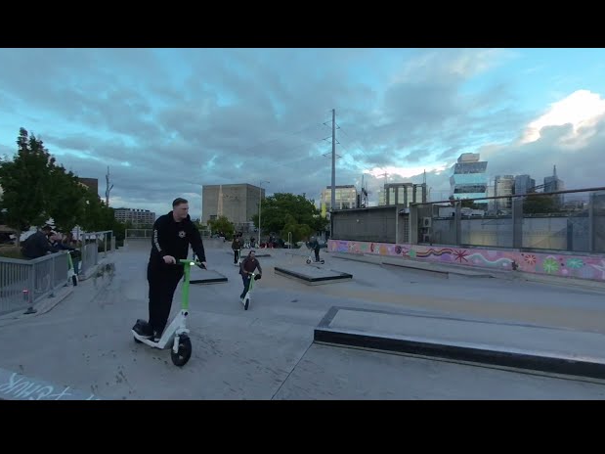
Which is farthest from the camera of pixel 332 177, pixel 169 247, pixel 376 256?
pixel 332 177

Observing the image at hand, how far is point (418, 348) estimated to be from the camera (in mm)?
3829

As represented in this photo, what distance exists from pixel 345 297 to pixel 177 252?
5.32 meters

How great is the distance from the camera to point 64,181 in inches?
685

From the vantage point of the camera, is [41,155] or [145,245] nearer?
[41,155]

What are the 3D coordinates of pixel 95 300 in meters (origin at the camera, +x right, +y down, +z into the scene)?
(-4.75, 1.69, 6.82)

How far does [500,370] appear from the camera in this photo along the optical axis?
11.5 ft

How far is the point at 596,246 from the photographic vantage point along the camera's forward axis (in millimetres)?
10727

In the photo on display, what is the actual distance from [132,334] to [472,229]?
49.4 ft

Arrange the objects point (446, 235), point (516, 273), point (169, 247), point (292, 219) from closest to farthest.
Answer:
1. point (169, 247)
2. point (516, 273)
3. point (446, 235)
4. point (292, 219)

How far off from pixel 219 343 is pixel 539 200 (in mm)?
13823

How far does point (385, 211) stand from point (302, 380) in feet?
57.4

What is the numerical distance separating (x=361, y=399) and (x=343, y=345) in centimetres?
131

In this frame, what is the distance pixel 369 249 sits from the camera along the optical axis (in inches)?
818

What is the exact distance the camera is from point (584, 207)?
1102 cm

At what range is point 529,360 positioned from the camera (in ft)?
11.3

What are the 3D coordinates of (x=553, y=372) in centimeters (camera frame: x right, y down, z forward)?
(284, 164, 339)

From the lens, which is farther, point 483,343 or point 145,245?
point 145,245

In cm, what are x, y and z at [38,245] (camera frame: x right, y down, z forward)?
(-601, 41, 676)

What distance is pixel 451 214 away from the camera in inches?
621

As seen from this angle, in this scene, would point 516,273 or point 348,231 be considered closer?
point 516,273

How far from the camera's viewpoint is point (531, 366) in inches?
135

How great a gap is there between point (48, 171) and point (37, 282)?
1052 centimetres
